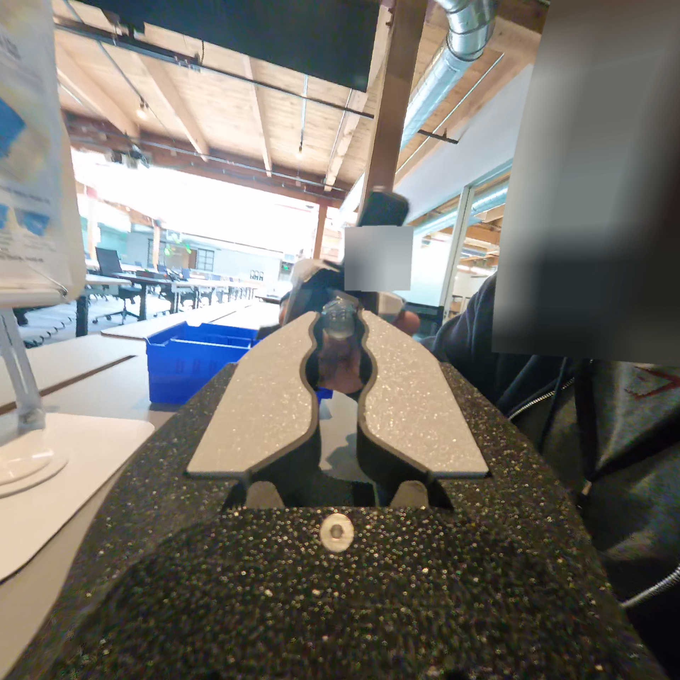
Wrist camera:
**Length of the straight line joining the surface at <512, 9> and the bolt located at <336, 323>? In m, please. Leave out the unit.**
2.89

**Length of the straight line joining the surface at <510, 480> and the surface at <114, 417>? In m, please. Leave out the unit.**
0.47

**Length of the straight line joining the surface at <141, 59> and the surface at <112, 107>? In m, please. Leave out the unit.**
1.99

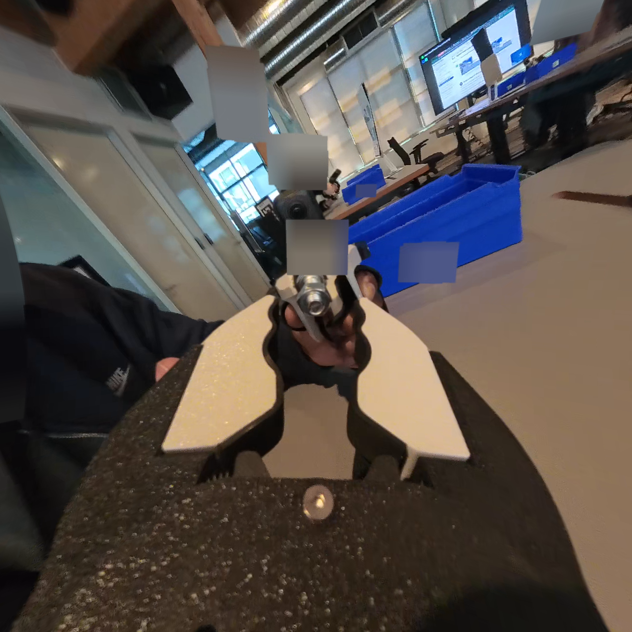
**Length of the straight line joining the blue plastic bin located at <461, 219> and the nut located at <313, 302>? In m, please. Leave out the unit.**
0.34

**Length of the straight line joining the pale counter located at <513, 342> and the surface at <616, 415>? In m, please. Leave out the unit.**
0.09

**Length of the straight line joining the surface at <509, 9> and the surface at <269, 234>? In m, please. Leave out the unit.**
5.31

